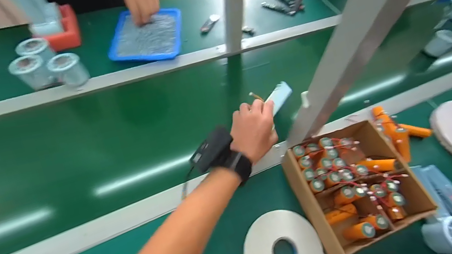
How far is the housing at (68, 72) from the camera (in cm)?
51.1
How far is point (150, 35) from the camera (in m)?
0.60
